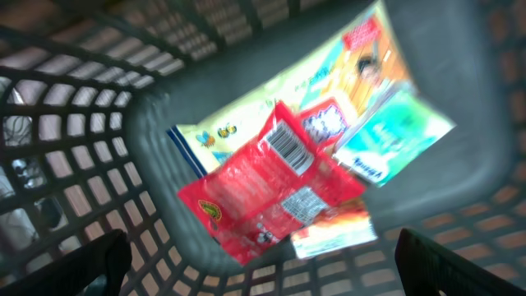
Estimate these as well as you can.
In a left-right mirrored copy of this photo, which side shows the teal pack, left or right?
Left
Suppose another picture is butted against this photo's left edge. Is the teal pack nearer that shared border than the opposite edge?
No
